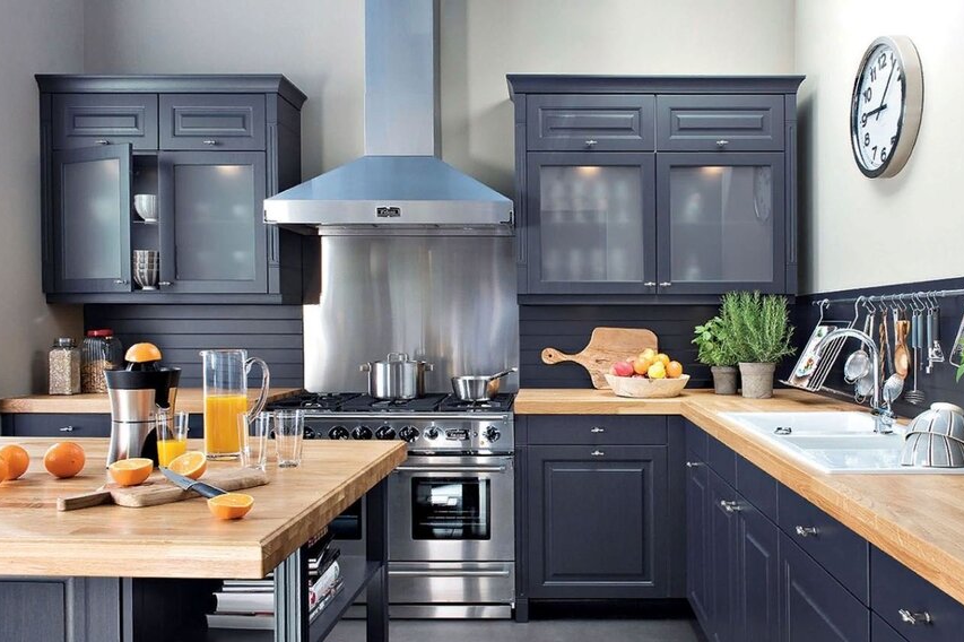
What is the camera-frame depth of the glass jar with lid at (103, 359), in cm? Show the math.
Edge pixels: (100, 328), (100, 393)
Actual span parallel to the image plane ≈ 31.1 cm
Span in the image = 393 - 328 = 65 px
Focal length ≈ 900 px
Distance = focal length × actual span / span in the image = 900 × 31.1 / 65 = 430.6 cm
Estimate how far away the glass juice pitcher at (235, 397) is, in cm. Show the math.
Edge pixels: (233, 349), (237, 458)
Actual span parallel to the image plane ≈ 23.9 cm
Span in the image = √((237 - 233)² + (458 - 349)²) = 109 px
Distance = focal length × actual span / span in the image = 900 × 23.9 / 109 = 197.3 cm
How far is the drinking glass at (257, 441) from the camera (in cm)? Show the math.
Edge pixels: (263, 411), (259, 470)
Actual span parallel to the image plane ≈ 12.6 cm
Span in the image = √((263 - 259)² + (470 - 411)²) = 59 px
Distance = focal length × actual span / span in the image = 900 × 12.6 / 59 = 192.2 cm
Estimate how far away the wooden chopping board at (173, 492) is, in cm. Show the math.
Edge pixels: (57, 506), (265, 472)
Actual span parallel to the image plane ≈ 37.8 cm
Span in the image = √((265 - 57)² + (506 - 472)²) = 211 px
Distance = focal length × actual span / span in the image = 900 × 37.8 / 211 = 161.2 cm
